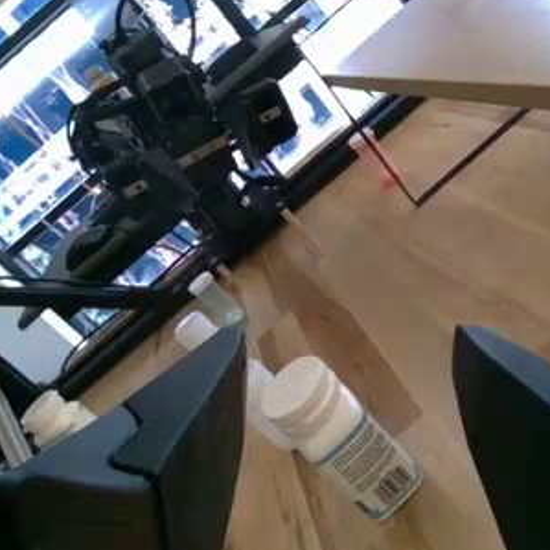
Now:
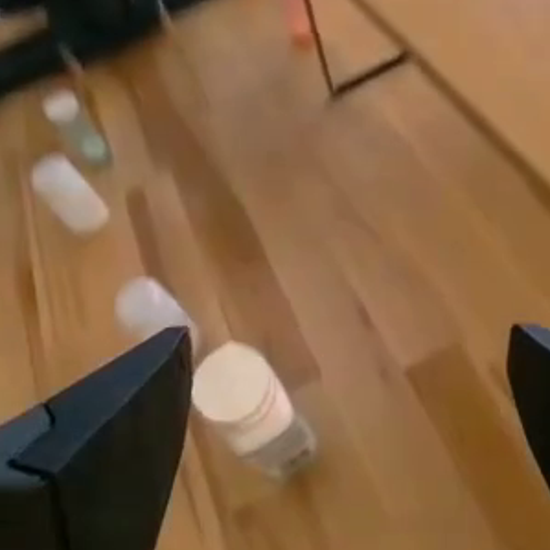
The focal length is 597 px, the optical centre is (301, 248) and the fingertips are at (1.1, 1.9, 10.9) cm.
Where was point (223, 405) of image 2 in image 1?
[280, 402]
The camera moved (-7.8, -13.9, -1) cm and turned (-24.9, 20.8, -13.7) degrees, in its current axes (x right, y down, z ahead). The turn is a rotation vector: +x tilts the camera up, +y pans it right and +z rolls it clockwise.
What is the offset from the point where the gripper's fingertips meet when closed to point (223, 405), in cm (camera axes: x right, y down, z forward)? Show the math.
In image 1: (280, 402)
Lens distortion: small
Without the rotation = (280, 402) rotated by (24.9, -20.8, 13.7) degrees = (43, 101)
Parallax in y = 101 - 405 = -304 px
Pixels from centre = 101 - 248 = -147 px
Depth = (focal length × move down - pixels from centre × move ahead) / parallax = (597 × (-13.9) - (-147) × (-1)) / (-304) = (-8298.3 - 147) / (-304) = -8445.3 / (-304) = 27.8 cm
Right of the camera = (x - centre x) × depth / focal length = (223 - 301) × 27.8 / 597 = -3.6 cm
Down from the camera = (y - centre y) × depth / focal length = (405 - 248) × 27.8 / 597 = 7.3 cm
From the fingertips = (right, down, depth) - fingertips = (-3.6, 7.3, 27.8) - (1.1, 1.9, 10.9) = (-4.7, 5.4, 16.9) cm
Between the fingers? no
